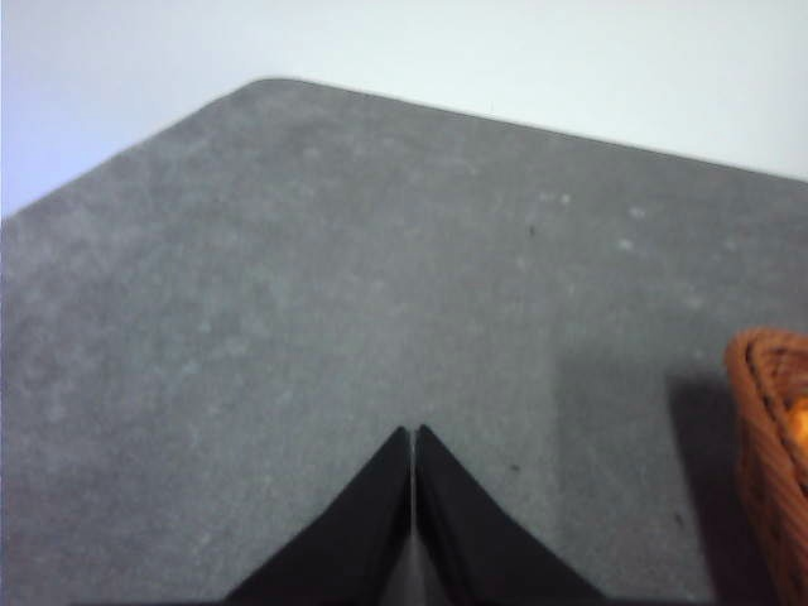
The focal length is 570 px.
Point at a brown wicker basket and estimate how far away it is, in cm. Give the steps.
Position in the image: (766, 359)
Edge pixels: (766, 328), (766, 559)
Size in the image = 559 - 328 = 231 px
True size ~ 10.4 cm
Distance = focal length * true size / size in the image = 570 * 10.4 / 231 = 25.7 cm
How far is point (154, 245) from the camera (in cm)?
38.1
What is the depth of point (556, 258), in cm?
44.8
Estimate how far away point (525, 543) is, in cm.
8.0
